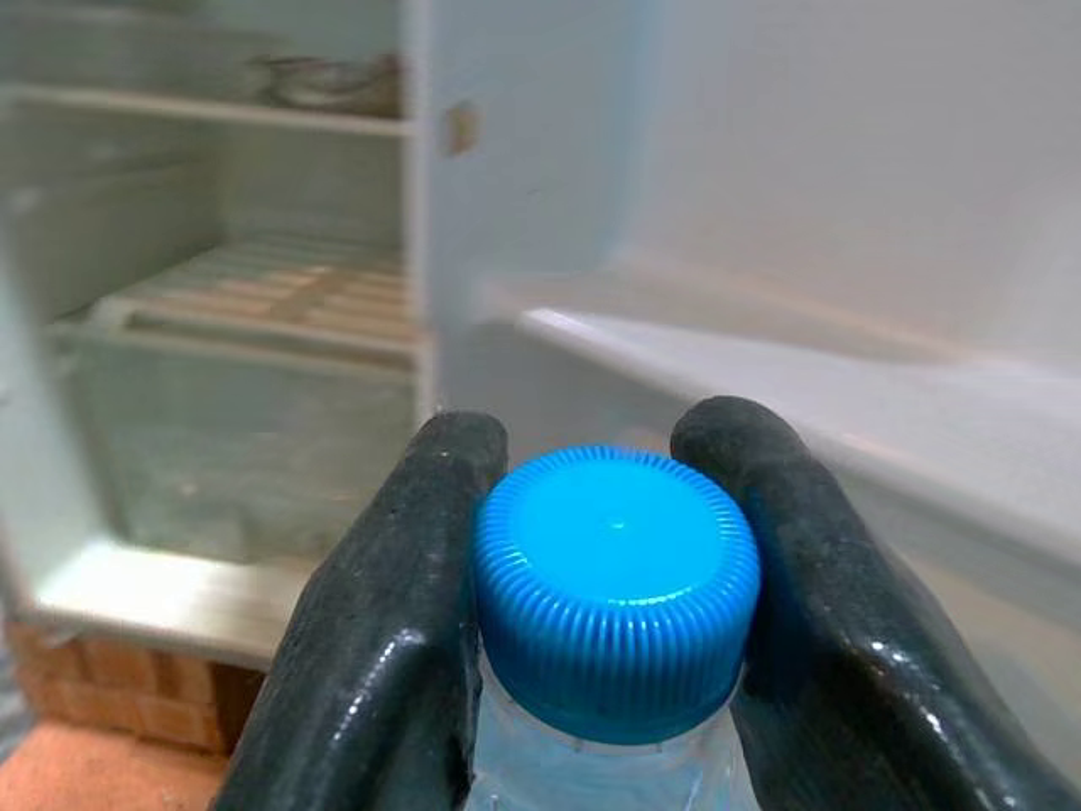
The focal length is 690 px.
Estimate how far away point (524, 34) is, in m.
0.213
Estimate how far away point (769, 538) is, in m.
0.068
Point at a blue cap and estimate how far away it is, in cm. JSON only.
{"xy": [617, 558], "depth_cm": 6.7}
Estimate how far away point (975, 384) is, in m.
0.194
